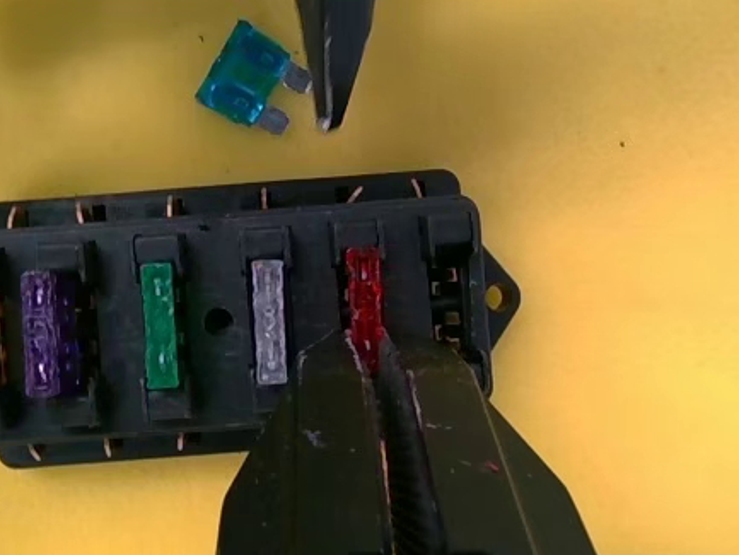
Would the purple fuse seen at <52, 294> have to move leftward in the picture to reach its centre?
no
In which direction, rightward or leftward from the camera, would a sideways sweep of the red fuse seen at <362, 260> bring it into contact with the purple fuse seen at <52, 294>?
leftward
